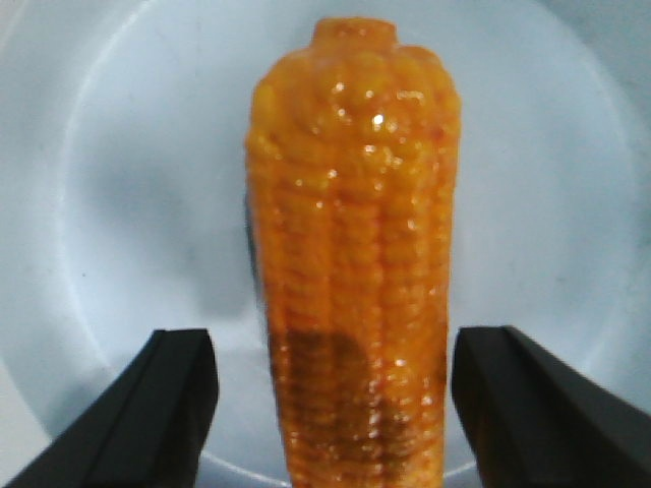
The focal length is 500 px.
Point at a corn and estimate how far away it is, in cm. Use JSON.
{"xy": [353, 136], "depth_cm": 9.0}
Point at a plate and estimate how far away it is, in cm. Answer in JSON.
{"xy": [125, 99], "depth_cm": 13.2}
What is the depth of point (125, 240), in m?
0.14
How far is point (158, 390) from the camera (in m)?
0.09
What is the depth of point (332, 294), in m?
0.10
